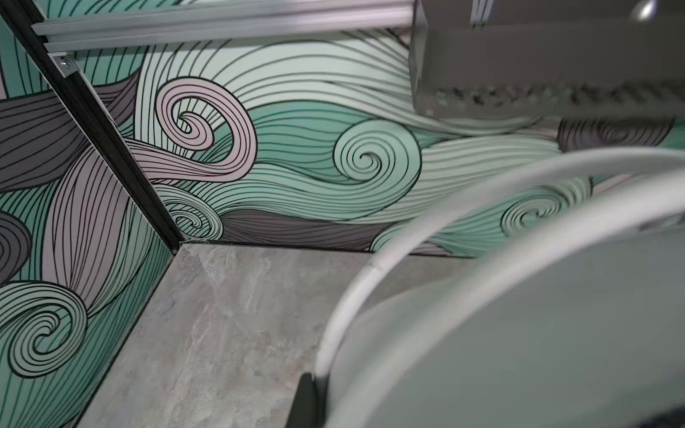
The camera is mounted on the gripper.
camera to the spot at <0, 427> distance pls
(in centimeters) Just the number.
32.7

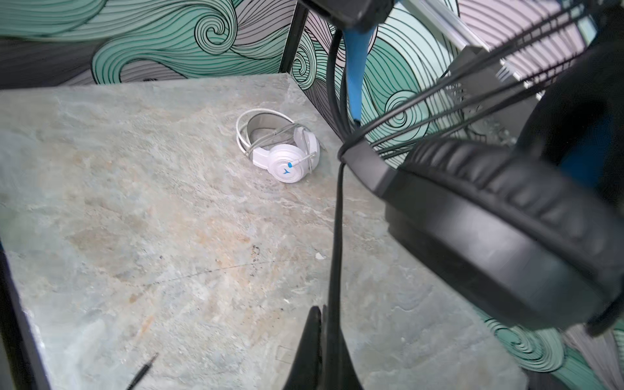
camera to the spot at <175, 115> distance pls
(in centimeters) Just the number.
52.0

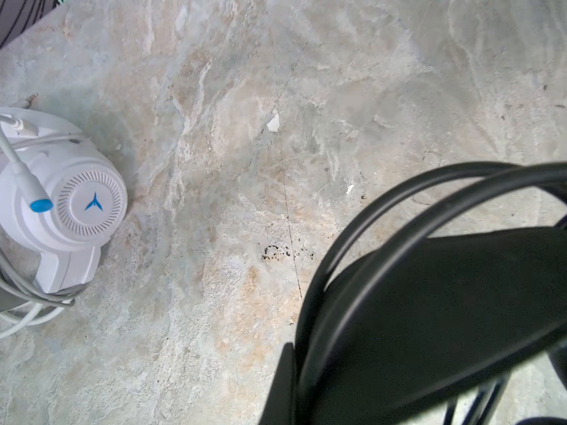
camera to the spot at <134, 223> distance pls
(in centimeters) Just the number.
28.9

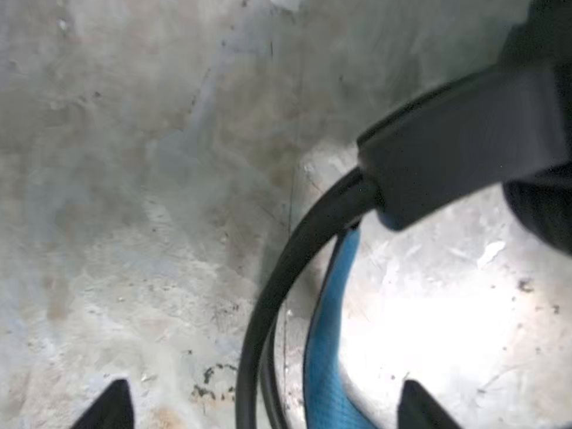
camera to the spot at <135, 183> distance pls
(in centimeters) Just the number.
14.0

